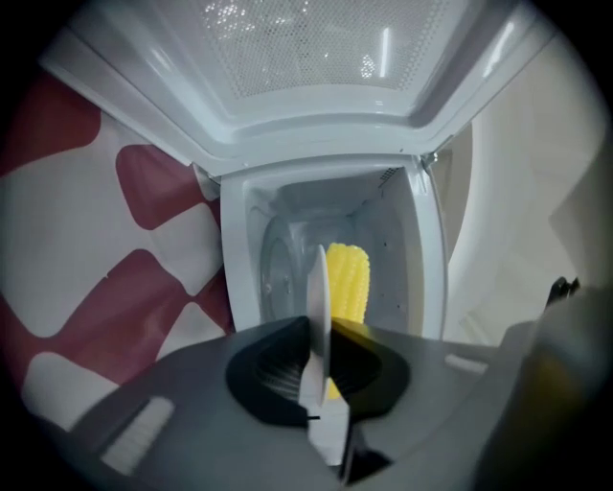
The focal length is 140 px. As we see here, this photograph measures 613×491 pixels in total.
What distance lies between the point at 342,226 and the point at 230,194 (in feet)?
0.984

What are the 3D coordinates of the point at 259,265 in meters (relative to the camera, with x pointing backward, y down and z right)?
(-0.160, 0.023, -0.057)

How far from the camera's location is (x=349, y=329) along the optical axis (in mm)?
76

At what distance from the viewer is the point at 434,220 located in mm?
130

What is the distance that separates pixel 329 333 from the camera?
8.6 centimetres

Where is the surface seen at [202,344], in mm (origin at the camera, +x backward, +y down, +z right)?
(-53, 49, -52)

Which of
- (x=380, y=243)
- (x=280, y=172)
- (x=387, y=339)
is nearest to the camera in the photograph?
(x=387, y=339)

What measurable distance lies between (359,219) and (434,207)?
206 millimetres

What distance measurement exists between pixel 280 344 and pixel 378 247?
0.249 metres

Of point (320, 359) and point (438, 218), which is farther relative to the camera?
point (438, 218)

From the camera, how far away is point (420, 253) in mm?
137

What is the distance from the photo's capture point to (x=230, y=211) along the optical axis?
140 millimetres

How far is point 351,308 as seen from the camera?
116 mm

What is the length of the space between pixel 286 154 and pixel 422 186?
14.9cm

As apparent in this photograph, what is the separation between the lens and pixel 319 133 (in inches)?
3.82

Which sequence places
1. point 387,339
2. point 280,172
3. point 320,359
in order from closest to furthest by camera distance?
1. point 387,339
2. point 320,359
3. point 280,172

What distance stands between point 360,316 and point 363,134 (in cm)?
15.6

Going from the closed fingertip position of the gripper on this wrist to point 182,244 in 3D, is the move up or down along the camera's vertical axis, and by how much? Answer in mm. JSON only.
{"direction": "up", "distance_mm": 54}

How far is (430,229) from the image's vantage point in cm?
13.0

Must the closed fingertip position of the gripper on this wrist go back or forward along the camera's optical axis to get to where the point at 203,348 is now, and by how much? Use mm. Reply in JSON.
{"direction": "back", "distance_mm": 59}

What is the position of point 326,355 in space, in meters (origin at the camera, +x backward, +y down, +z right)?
(-0.083, 0.075, 0.012)

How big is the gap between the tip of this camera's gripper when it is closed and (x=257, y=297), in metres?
0.071

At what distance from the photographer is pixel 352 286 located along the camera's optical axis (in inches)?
4.78

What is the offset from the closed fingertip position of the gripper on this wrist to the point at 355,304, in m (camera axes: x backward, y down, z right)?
(-0.008, -0.001, 0.033)

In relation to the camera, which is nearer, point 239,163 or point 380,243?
point 239,163

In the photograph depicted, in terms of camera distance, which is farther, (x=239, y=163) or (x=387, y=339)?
(x=239, y=163)

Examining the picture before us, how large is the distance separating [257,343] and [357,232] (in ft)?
1.127
